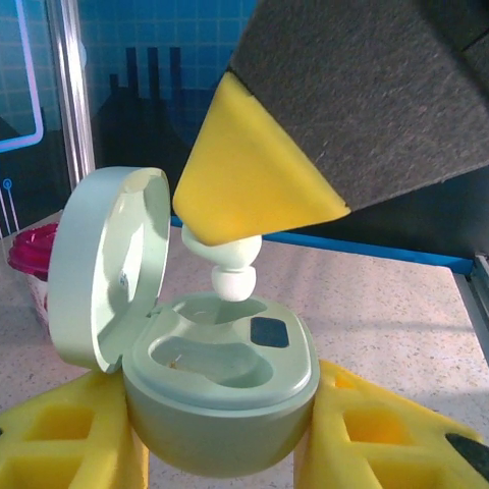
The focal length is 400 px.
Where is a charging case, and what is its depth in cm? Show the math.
Location: (220, 374)
Opposite edges: (63, 212), (288, 453)
Size in pixels = √((288 − 63)² + (453 − 212)²) = 330 px
Physical size ≈ 5.7 cm
Distance from the camera = focal length × physical size ÷ size in pixels = 400 × 5.7 ÷ 330 = 6.9 cm
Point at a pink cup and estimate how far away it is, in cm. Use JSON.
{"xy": [30, 252], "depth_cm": 37.9}
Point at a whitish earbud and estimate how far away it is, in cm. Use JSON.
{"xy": [233, 274], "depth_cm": 9.9}
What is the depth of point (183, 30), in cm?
65.5
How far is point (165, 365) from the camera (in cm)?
7.5
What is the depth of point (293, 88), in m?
0.067
